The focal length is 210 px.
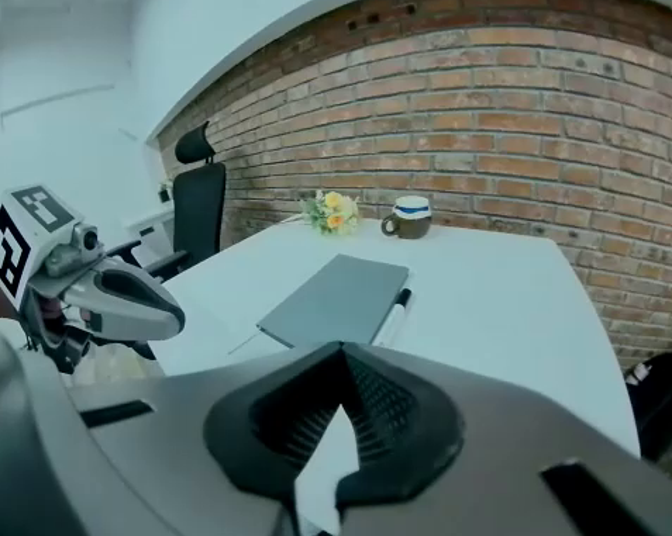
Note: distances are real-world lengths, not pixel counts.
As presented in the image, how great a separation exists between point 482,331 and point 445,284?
10.5cm

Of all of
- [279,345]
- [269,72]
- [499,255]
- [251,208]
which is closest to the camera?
[279,345]

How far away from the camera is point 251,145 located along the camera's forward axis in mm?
918

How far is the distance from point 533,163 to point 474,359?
546mm

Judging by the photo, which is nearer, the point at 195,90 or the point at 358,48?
the point at 358,48

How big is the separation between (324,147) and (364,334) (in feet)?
2.299

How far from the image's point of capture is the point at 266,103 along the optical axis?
74.6cm

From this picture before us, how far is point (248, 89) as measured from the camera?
2.479ft

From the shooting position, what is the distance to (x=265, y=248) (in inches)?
21.24

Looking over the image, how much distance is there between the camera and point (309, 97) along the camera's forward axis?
0.637 m

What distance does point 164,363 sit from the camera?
251mm

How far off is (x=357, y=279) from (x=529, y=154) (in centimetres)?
55.7

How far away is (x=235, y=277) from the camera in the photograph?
429mm

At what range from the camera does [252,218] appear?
1188 mm

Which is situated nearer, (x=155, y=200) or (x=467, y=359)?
(x=467, y=359)

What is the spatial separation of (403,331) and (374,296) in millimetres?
71

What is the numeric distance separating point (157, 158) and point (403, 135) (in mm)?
2514

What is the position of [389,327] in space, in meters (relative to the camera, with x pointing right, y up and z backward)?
(0.069, -0.078, -0.272)

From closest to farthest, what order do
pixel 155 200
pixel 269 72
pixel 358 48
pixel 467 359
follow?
pixel 467 359 < pixel 358 48 < pixel 269 72 < pixel 155 200

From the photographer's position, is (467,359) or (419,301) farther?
(419,301)

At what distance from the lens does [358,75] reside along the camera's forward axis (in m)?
0.510

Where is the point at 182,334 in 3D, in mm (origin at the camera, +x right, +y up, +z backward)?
(-244, -111, -301)

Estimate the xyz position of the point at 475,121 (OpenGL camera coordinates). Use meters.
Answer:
(0.371, 0.381, -0.420)
